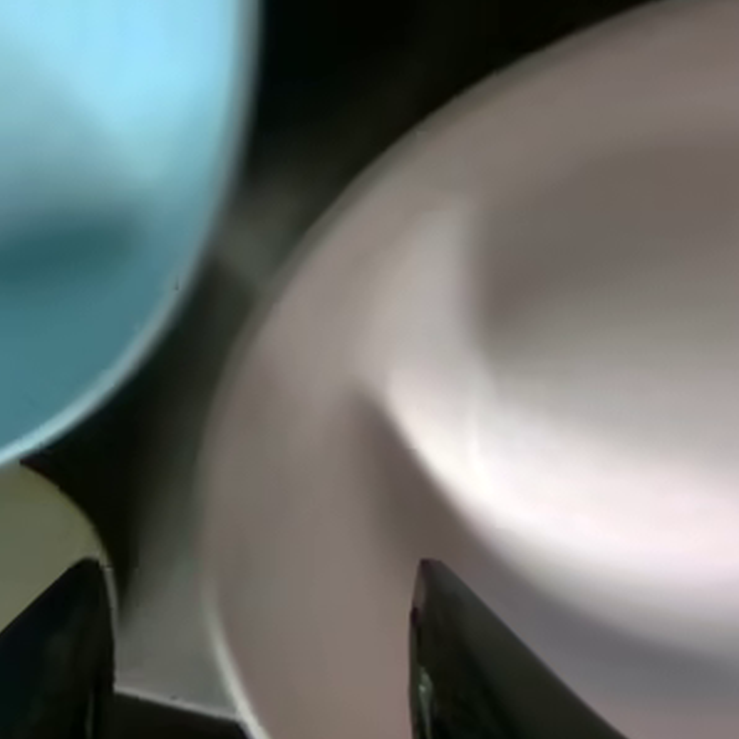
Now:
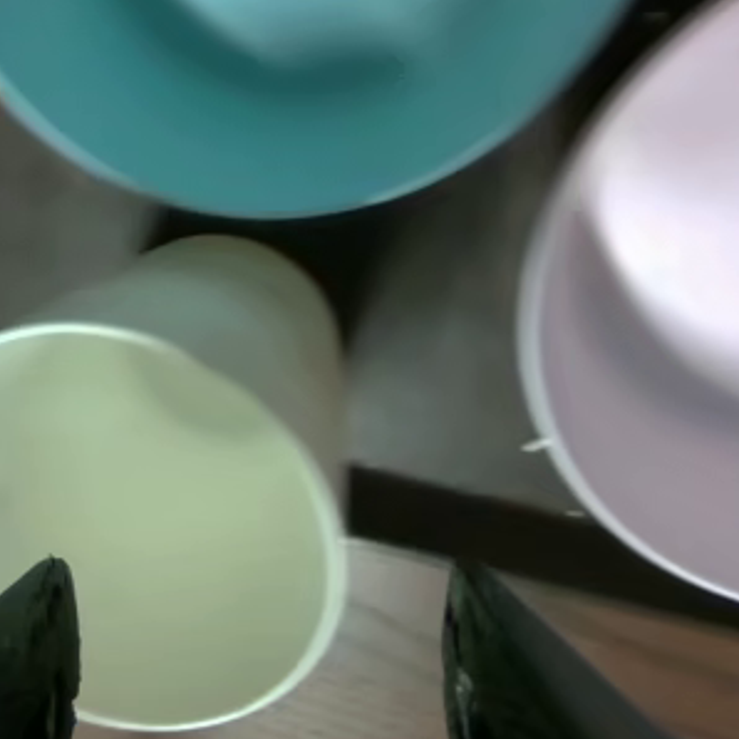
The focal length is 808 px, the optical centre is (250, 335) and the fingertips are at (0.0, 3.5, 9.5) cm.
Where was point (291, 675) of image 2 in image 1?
out of view
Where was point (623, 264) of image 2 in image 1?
[441, 471]
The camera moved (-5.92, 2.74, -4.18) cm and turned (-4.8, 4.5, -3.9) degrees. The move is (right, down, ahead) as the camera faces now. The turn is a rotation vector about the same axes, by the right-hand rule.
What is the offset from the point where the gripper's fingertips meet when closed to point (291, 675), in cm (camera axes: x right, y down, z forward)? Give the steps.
Match in image 1: out of view, so can't triangulate
Depth: about 12.6 cm
Right of the camera = (x - centre x) * depth / focal length = (291 - 250) * 12.6 / 808 = 0.6 cm
Down from the camera = (y - centre y) * depth / focal length = (675 - 335) * 12.6 / 808 = 5.3 cm
From the fingertips = (right, down, depth) - fingertips = (0.6, 5.3, 12.6) - (0.0, 3.5, 9.5) = (0.6, 1.8, 3.1) cm
Would the fingertips close on that exact spot? no
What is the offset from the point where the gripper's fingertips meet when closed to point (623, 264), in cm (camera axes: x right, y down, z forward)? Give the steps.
Match in image 1: (441, 471)
Lens distortion: small
Without the rotation = (441, 471) rotated by (4.8, -4.5, 3.9) degrees = (366, 411)
Parallax in x = 366 - 623 = -257 px
Pixels from centre = 366 - 250 = 116 px
Depth = (focal length * move right - pixels from centre * move ahead) / parallax = (808 * (-5.92) - 116 * (-4.18)) / (-257) = (-4783.36 - (-484.88)) / (-257) = -4298.48 / (-257) = 16.7 cm
Right of the camera = (x - centre x) * depth / focal length = (623 - 250) * 16.7 / 808 = 7.7 cm
Down from the camera = (y - centre y) * depth / focal length = (264 - 335) * 16.7 / 808 = -1.5 cm
From the fingertips = (right, down, depth) - fingertips = (7.7, -1.5, 16.7) - (0.0, 3.5, 9.5) = (7.7, -5.0, 7.2) cm
Would the fingertips close on that exact spot? no
